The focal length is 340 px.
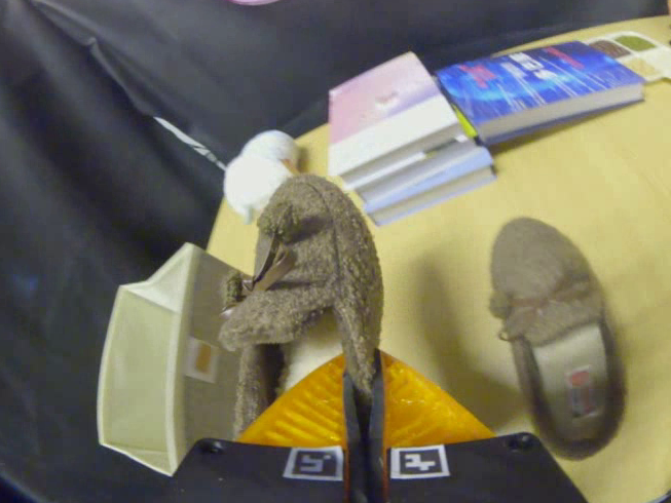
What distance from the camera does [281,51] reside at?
0.623 metres

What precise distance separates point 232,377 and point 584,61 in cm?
62.2

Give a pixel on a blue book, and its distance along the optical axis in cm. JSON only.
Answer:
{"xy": [538, 85], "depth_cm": 31.3}

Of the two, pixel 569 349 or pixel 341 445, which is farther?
pixel 569 349

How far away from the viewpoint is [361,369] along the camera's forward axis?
0.389 ft

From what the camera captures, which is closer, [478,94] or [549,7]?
[478,94]

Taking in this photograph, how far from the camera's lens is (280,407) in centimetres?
10.1

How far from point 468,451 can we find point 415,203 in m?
0.361

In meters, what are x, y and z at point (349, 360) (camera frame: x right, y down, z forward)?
(0.005, 0.048, 0.122)

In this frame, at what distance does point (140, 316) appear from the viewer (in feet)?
1.276

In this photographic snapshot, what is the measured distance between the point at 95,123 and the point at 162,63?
234 millimetres

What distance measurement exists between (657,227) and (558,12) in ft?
2.077

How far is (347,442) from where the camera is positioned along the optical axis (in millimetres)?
81

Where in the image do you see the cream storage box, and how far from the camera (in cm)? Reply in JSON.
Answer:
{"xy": [145, 365], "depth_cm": 35.4}

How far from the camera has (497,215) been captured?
334mm

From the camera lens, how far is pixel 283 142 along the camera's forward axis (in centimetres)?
56.7

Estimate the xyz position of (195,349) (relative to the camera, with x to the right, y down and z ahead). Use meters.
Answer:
(-0.119, 0.096, 0.258)

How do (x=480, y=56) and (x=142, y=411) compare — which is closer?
(x=142, y=411)

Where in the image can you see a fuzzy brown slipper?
[309, 278]

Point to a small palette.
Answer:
(641,52)

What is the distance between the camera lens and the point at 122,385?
31.8 centimetres
